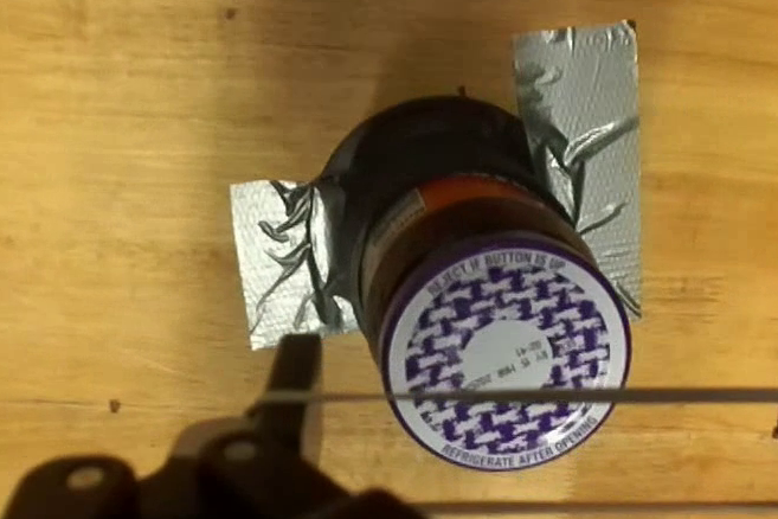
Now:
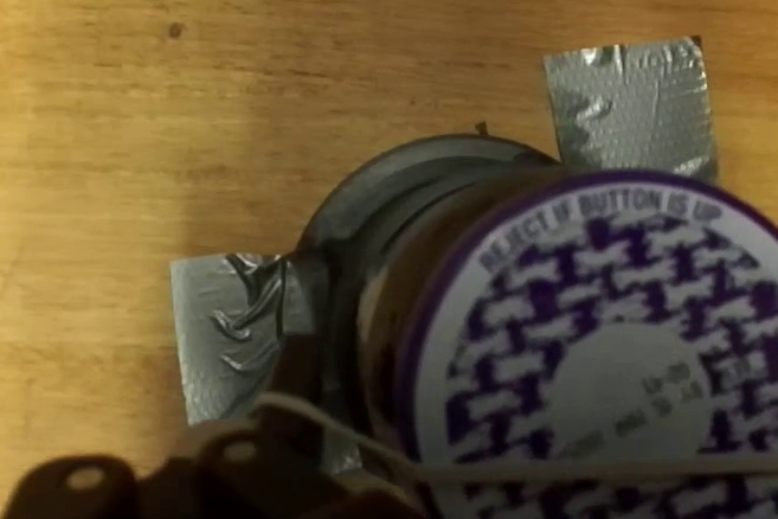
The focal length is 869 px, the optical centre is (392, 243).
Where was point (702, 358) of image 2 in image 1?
[549, 338]
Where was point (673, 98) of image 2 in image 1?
[609, 69]
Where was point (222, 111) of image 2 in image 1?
[267, 75]
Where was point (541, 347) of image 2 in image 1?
[460, 332]
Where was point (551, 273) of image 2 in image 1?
[467, 294]
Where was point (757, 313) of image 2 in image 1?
[581, 316]
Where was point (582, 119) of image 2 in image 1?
[538, 84]
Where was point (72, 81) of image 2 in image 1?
[155, 51]
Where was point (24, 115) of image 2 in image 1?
[120, 77]
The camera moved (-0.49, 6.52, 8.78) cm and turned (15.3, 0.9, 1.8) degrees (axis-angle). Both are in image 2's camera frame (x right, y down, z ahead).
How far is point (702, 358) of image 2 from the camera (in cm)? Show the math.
In image 1: (549, 338)
Lens distortion: small
Without the rotation = (549, 338) rotated by (-15.3, -0.9, -1.8) degrees = (552, 580)
Shift in y = 580 − 358 = 222 px
Pixels from centre = 580 − 243 = 337 px
Depth = (focal length × move down − pixels from centre × move ahead) ÷ shift = (869 × 6.52 − 337 × 8.78) ÷ 222 = (5665.88 − 2958.86) ÷ 222 = 2707.02 ÷ 222 = 12.2 cm
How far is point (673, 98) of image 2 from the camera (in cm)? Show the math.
In image 1: (609, 69)
Lens distortion: small
Without the rotation = (609, 69) rotated by (-15.3, -0.9, -1.8) degrees = (589, 297)
Shift in y = 297 − 98 = 199 px
Pixels from centre = 297 − 243 = 54 px
Depth = (focal length × move down − pixels from centre × move ahead) ÷ shift = (869 × 6.52 − 54 × 8.78) ÷ 199 = (5665.88 − 474.12) ÷ 199 = 5191.76 ÷ 199 = 26.1 cm
